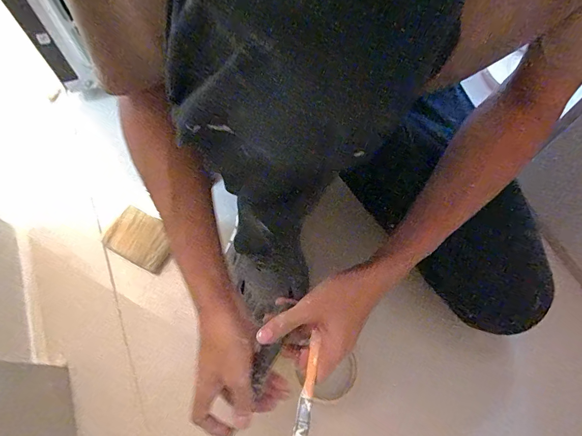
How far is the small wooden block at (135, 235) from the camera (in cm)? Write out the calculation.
Edge pixels: (111, 223), (170, 258)
Physical size ≈ 10.8 cm
Size in the image = √((170 - 111)² + (258 - 223)²) = 69 px
Focal length ≈ 360 px
Distance = focal length × physical size / size in the image = 360 × 10.8 / 69 = 56.3 cm
